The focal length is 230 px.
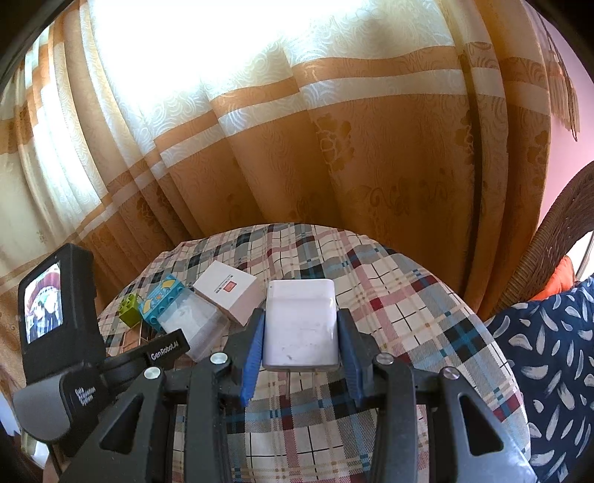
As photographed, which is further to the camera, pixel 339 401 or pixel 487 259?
pixel 487 259

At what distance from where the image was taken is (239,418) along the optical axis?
0.409ft

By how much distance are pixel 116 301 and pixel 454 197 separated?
0.583m

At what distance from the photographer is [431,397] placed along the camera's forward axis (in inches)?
2.36

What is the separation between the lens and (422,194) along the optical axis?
34.0cm

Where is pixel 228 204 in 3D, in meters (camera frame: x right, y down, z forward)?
(-0.143, -0.103, 0.436)

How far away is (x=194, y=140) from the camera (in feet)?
1.146

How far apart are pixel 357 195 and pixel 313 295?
0.785 feet

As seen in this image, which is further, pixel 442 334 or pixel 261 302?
pixel 261 302

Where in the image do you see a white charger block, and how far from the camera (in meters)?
(301, 327), 0.106 meters

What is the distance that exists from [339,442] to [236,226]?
16.97 inches

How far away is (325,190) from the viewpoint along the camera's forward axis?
0.380 metres

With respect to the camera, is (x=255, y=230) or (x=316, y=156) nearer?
(x=255, y=230)

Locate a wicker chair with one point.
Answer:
(550, 242)

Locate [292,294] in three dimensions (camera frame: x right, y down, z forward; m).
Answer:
(-0.004, 0.020, 0.118)

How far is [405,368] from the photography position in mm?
67

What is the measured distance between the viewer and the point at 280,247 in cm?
24.6

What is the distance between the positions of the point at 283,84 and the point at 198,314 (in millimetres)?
357

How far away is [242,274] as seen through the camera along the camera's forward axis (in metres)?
0.207
